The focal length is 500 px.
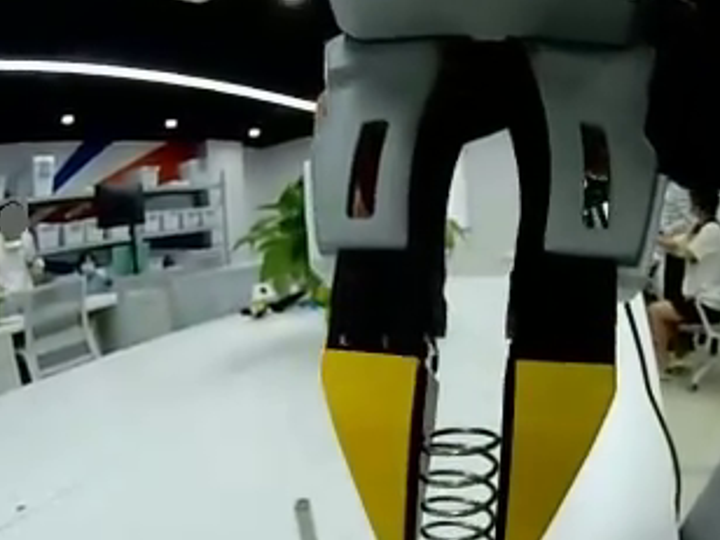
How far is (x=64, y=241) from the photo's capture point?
203.07 inches

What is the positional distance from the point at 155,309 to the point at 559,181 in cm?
269.7

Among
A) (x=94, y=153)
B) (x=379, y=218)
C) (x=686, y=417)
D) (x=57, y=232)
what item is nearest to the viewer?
(x=379, y=218)

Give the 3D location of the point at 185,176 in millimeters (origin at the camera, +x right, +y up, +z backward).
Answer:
(-2447, 1352, -6536)

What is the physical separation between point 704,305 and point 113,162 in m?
6.773

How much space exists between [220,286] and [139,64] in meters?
3.206

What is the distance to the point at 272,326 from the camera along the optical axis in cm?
129.6

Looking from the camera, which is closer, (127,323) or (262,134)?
(127,323)

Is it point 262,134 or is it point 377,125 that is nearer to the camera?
point 377,125

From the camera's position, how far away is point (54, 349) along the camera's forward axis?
2672mm

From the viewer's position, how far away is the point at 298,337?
111.1 centimetres

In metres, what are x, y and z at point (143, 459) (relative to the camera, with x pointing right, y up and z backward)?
(-0.265, -0.205, -0.514)

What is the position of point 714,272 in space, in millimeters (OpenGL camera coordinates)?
(2052, 69, -2372)

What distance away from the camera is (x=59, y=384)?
921 millimetres

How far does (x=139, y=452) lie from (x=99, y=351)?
9.205ft

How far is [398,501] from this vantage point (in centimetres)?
9.2

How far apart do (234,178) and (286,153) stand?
791 mm

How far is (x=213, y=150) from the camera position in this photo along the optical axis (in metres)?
6.735

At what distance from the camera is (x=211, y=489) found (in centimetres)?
43.2

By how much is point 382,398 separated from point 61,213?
6426 mm

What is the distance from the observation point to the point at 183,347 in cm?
114.9

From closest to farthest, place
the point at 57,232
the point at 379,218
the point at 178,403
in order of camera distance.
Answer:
the point at 379,218
the point at 178,403
the point at 57,232

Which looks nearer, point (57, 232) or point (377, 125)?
point (377, 125)
